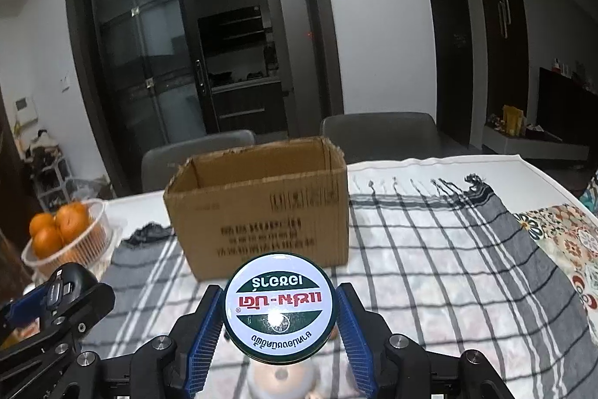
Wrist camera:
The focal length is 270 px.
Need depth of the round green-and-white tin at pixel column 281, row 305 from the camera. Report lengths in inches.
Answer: 4.0
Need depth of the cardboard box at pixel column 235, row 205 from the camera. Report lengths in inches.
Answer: 12.5
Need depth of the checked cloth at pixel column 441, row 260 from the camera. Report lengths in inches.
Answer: 13.9
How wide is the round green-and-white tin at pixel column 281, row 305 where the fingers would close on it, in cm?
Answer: 4.5
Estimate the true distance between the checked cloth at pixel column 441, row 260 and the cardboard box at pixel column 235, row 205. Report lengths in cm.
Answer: 31.1
